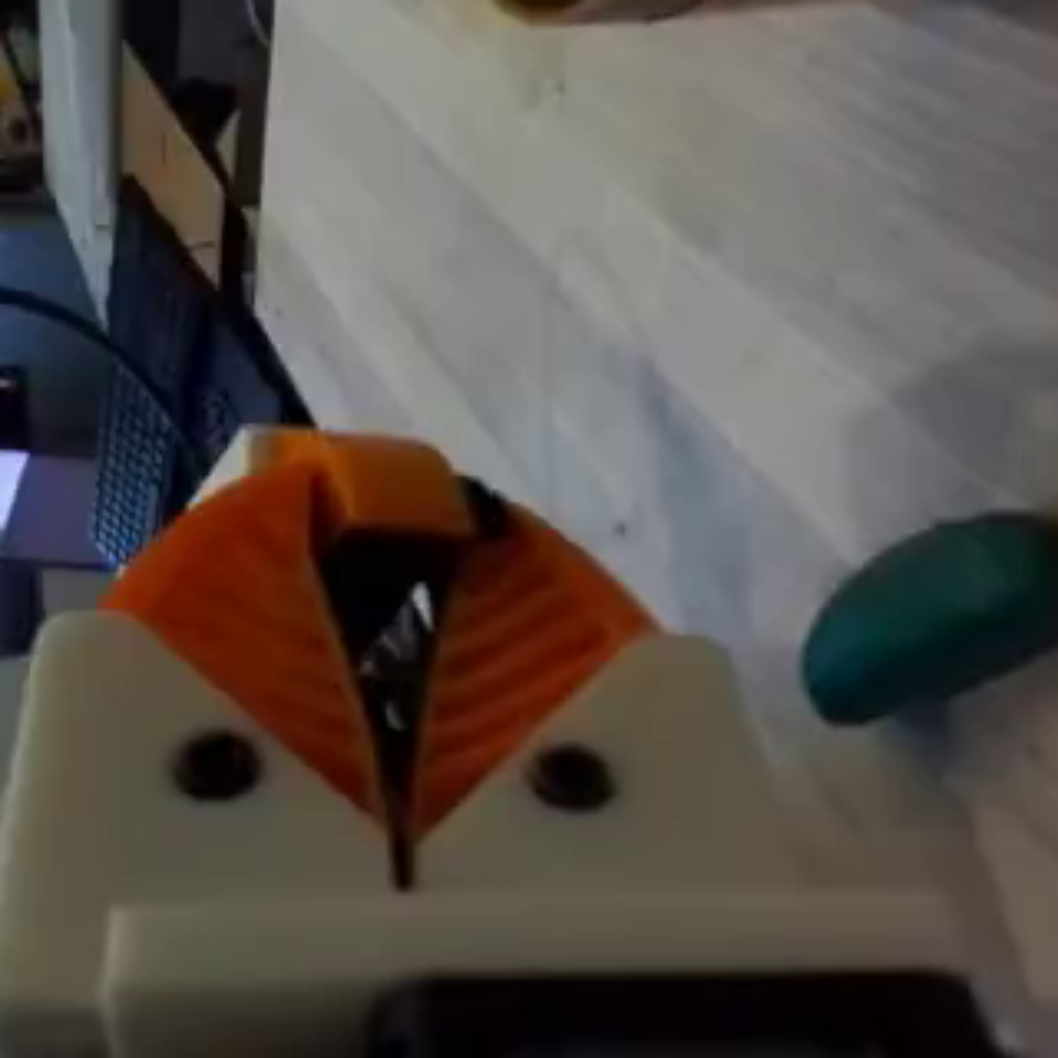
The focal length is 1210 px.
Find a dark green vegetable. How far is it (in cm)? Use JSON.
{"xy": [960, 603], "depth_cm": 25.0}
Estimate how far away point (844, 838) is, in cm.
33.2
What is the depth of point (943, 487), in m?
0.287
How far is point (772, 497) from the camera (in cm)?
34.7
